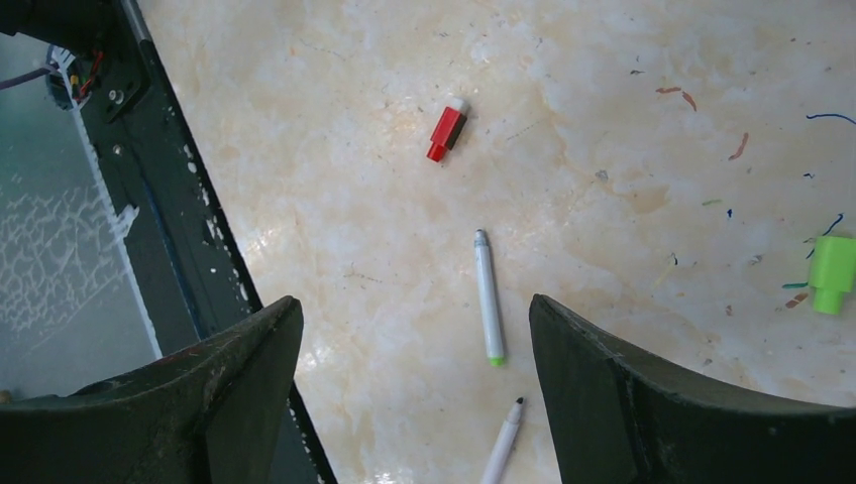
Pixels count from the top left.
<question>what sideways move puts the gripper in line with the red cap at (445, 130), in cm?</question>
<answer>1.5 centimeters to the right</answer>
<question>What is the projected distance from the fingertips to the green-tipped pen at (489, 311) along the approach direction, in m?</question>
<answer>0.060 meters</answer>
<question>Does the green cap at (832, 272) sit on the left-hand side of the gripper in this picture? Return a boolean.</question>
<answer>false</answer>
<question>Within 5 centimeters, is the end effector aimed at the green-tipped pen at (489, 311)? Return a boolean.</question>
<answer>false</answer>
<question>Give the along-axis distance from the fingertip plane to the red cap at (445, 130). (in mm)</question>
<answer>147 millimeters</answer>
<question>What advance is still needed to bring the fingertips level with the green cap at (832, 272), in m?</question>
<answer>0.034 meters</answer>
